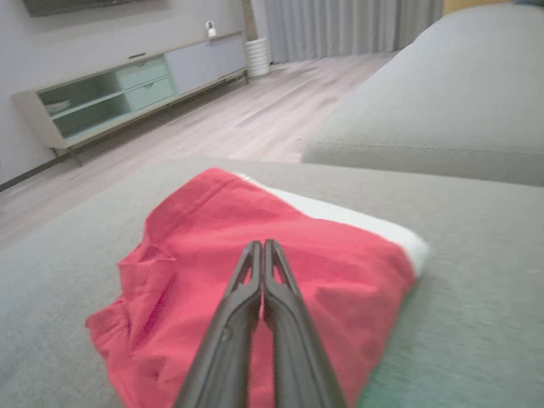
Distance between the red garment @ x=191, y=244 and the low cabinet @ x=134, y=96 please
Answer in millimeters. Roughly 2294mm in a straight line.
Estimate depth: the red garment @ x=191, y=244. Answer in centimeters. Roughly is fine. Maybe 17cm.
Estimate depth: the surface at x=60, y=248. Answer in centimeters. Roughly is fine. It's 32cm away.
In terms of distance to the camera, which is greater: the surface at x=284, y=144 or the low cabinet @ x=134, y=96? The low cabinet @ x=134, y=96 sits farther back.
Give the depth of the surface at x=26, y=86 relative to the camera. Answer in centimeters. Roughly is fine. I'd say 180cm.
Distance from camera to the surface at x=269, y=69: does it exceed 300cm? Yes.
